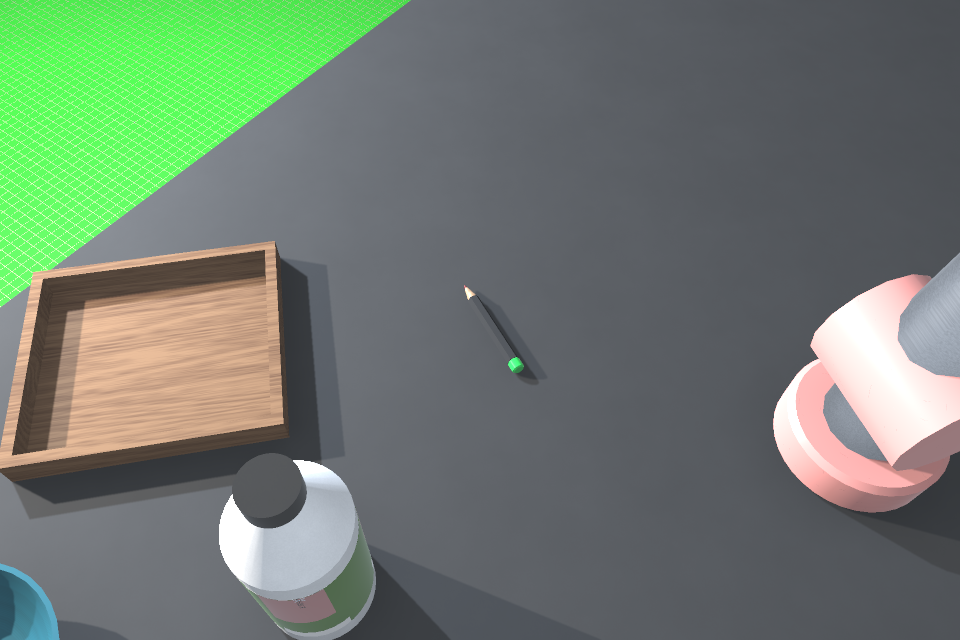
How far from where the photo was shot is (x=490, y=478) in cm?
49.5

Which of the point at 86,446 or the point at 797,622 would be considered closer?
the point at 797,622

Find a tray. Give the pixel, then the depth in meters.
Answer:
(148,361), 0.539 meters

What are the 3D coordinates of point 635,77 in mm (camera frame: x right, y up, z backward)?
(152, 237, -737)

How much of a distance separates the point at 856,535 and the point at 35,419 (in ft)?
1.789

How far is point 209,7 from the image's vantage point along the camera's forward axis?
227.2cm

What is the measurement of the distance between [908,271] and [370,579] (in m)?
0.478

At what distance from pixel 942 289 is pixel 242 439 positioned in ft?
1.387

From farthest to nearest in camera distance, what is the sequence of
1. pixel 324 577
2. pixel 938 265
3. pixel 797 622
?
1. pixel 938 265
2. pixel 797 622
3. pixel 324 577

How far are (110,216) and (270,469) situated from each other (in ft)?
5.503

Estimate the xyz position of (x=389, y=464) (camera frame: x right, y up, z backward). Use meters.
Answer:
(-0.060, -0.096, -0.500)

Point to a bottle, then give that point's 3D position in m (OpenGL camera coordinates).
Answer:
(298, 546), at (-0.082, -0.103, -0.342)

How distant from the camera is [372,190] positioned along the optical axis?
643 millimetres

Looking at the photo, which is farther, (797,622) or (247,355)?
(247,355)

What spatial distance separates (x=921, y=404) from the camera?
1.311 ft

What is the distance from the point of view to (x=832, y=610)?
45.1 centimetres

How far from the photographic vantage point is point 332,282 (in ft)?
1.922

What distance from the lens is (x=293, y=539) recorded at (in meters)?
0.340

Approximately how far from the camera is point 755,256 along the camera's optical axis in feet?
1.997
